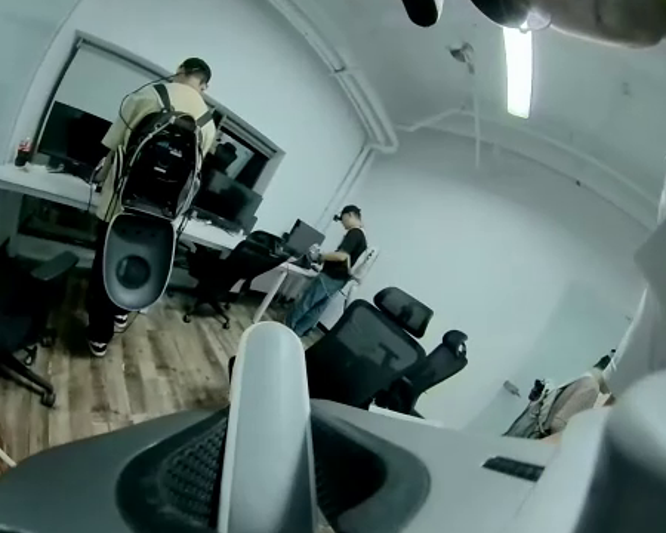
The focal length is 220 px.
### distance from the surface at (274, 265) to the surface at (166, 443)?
approximately 178.6 cm

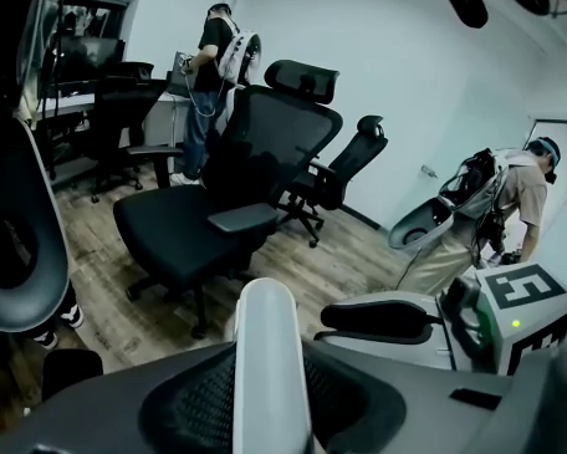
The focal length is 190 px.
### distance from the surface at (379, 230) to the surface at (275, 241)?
approximately 170.6 cm

